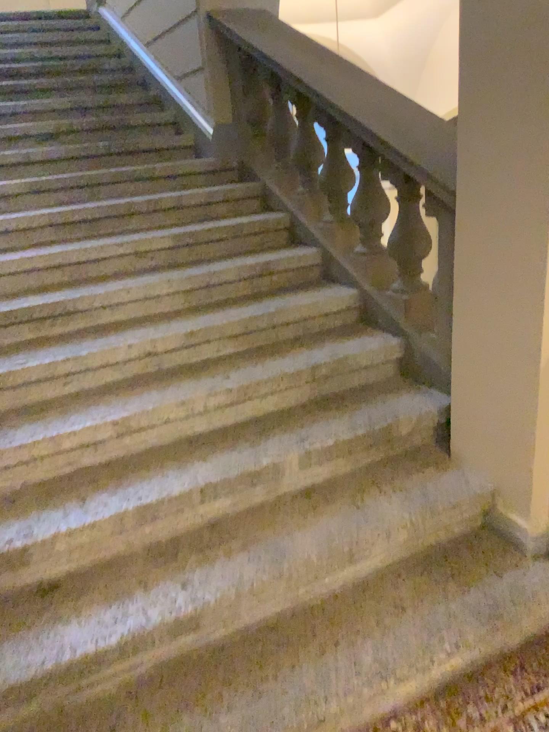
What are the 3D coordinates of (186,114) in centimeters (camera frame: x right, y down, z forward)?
(-56, -155, 387)

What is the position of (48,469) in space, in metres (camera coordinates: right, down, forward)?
(-0.74, 0.37, 2.01)

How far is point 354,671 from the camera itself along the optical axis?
5.19ft

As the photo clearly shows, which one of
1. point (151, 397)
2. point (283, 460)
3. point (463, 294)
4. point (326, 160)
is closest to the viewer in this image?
point (463, 294)

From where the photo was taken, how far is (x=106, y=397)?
230 centimetres

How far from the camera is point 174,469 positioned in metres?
2.07

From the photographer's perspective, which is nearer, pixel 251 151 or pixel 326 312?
pixel 326 312

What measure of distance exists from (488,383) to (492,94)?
2.79 ft

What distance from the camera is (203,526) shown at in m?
1.97

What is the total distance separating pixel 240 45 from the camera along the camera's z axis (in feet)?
11.0

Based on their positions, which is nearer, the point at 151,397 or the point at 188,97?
the point at 151,397

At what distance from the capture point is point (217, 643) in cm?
169

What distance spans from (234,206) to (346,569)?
7.30 feet

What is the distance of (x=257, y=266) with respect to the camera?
9.92 feet

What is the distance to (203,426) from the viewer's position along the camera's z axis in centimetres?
223

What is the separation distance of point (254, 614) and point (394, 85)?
230 centimetres

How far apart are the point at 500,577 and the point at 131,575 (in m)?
1.12

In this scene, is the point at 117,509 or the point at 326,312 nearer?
the point at 117,509

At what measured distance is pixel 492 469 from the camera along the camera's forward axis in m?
2.02

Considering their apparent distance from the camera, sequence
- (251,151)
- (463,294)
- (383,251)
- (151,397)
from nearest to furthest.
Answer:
(463,294) < (151,397) < (383,251) < (251,151)

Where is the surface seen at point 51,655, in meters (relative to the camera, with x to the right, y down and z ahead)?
(-0.56, 0.75, 1.54)

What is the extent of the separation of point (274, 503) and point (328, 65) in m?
2.09

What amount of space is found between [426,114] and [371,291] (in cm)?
76
